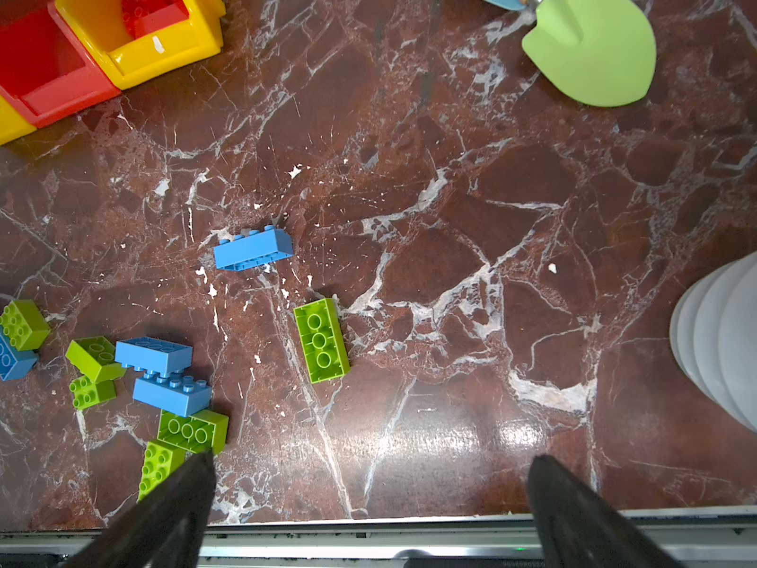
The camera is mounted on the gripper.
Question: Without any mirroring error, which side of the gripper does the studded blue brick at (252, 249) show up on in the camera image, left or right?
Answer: left

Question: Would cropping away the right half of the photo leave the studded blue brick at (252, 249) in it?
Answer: yes

